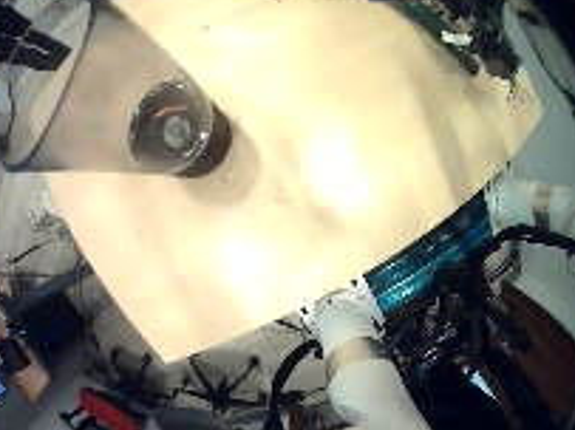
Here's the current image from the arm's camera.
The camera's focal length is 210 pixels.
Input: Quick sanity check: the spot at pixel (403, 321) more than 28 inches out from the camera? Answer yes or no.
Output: no
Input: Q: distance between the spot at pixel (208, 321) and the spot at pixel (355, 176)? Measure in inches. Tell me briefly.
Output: About 13.5 inches.
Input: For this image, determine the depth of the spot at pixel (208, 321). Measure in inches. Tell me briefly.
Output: Looks like 13.1 inches.
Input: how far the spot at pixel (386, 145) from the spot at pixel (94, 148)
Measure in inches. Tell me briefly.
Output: approx 13.5 inches
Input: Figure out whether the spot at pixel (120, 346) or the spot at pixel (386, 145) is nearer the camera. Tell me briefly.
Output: Should be the spot at pixel (386, 145).
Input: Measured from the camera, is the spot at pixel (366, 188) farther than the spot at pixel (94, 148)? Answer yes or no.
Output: yes
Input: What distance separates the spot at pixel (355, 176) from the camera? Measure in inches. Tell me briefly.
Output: Approximately 12.3 inches.
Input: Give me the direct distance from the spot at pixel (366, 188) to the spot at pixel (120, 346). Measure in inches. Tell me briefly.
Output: Best guess: 76.7 inches.
